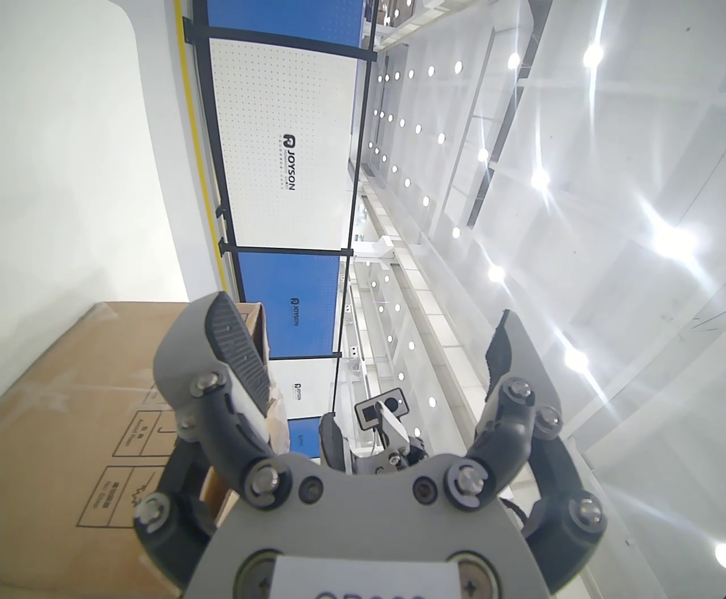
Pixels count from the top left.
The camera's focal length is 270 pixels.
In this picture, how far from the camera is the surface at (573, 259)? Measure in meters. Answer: 6.455 meters
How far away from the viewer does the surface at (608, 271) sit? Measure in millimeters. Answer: 5800 millimeters
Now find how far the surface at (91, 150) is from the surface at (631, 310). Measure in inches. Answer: 305.1 inches
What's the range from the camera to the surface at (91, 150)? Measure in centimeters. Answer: 23.6 centimeters
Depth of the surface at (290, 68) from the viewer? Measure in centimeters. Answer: 165.9 centimeters
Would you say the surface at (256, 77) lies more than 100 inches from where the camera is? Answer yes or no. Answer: No
